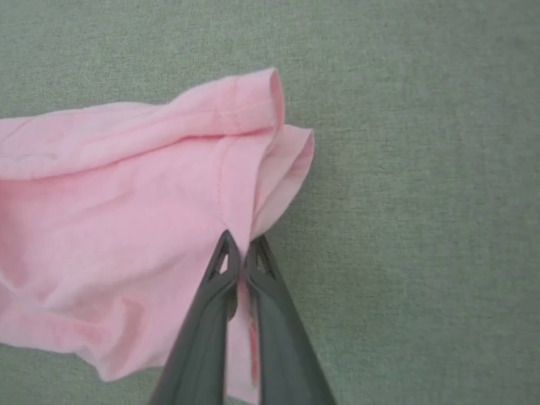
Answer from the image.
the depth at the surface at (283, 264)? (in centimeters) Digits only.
14.5
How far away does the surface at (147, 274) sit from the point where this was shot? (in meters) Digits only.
0.131
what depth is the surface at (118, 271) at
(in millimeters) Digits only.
131
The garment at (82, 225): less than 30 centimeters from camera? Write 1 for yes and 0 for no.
1
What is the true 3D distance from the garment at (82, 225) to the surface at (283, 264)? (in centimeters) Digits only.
11.4
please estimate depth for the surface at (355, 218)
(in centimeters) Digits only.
14.7
